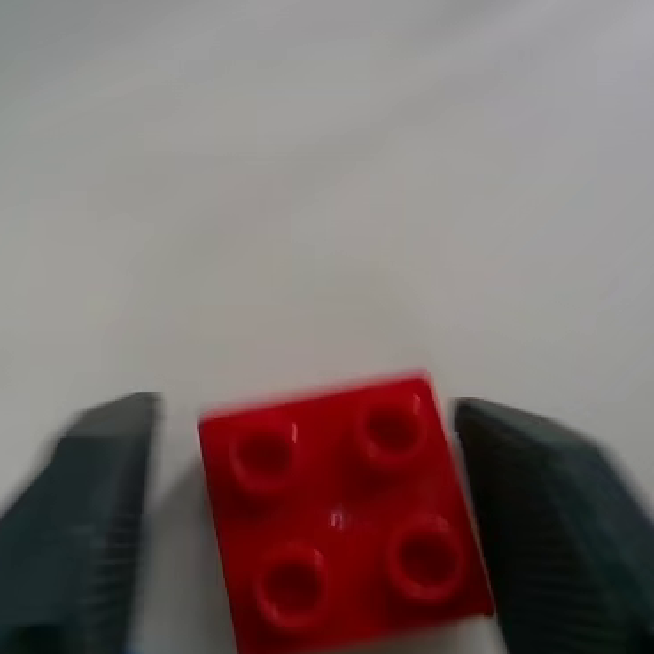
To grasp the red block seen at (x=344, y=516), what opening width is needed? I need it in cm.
Roughly 3.3 centimeters.

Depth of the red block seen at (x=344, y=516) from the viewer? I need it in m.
Somewhere near 0.093 meters.

